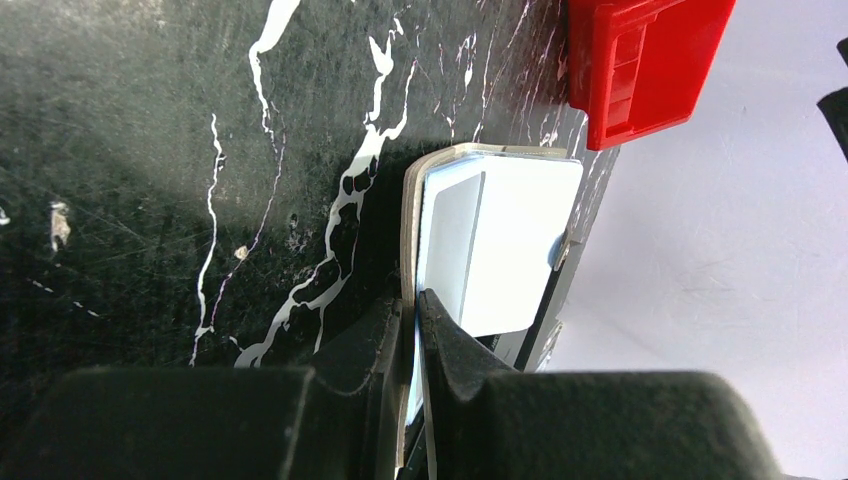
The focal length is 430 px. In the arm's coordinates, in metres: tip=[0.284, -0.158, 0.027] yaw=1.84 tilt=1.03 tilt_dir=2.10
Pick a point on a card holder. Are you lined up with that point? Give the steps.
Card holder: pixel (500, 240)
Going straight down, the gripper lands at: (371, 278)
Error right in the picture ≈ 0.069 m
Error up in the picture ≈ -0.019 m, ignoring height (the point only appears above the landing spot because of the viewpoint)
Picture right, in the arm's axes = (cos(yaw), sin(yaw)) = (cos(1.84), sin(1.84)) = (-0.266, 0.964)
Picture up, in the arm's axes = (-sin(yaw), cos(yaw)) = (-0.964, -0.266)
Move = error right × picture right + error up × picture up = 0.069 × (-0.266, 0.964) + (-0.019) × (-0.964, -0.266) = (0.000, 0.072) m
New position = tip + move = (0.284, -0.158) + (0.000, 0.072) = (0.284, -0.086) m
Length of the move = √(0.000² + 0.072²) = 0.072 m
Lined up (within 0.02 m)? 0.072 ≥ 0.02, so no
